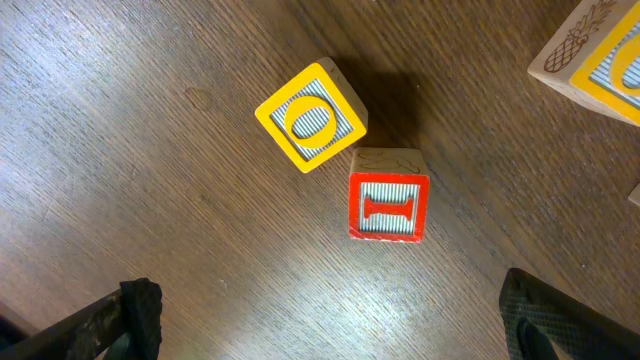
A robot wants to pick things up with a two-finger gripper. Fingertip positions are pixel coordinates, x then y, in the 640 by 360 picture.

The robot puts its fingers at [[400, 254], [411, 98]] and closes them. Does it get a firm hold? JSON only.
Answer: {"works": true}

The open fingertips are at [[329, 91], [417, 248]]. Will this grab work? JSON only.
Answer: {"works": false, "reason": "blocked"}

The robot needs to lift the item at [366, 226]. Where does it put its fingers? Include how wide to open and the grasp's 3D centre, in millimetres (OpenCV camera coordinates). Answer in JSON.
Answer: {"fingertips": [[327, 180], [444, 186]], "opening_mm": 52, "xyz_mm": [29, 1, 147]}

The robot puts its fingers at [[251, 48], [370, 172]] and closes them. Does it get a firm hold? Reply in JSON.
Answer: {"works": false, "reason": "blocked"}

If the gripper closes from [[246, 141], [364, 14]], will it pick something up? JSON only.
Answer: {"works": true}

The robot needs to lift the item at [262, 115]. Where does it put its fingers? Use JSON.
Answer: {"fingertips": [[273, 142], [374, 68]]}

